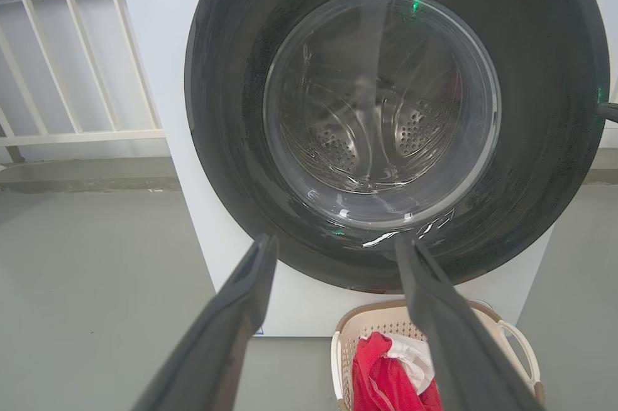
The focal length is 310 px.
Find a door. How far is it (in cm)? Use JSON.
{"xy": [537, 98], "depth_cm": 35.4}
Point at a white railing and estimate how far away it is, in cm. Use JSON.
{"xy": [59, 135], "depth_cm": 121.5}
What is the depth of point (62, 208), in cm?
125.1
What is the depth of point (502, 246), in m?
0.426
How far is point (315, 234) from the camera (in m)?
0.487
